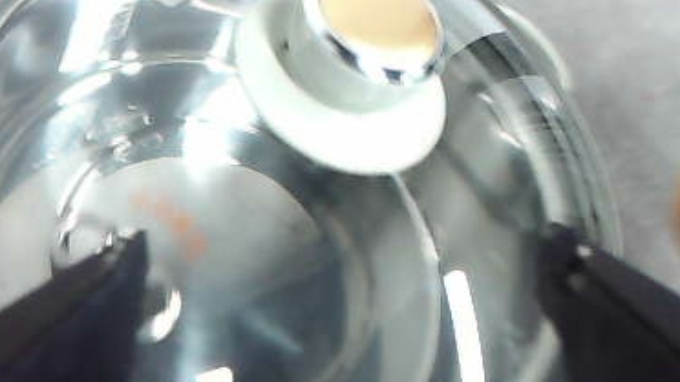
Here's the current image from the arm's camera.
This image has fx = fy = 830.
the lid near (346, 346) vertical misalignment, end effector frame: down: 0.162 meters
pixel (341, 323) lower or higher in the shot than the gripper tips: lower
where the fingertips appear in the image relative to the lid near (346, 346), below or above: above
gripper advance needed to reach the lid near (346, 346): 0.186 meters
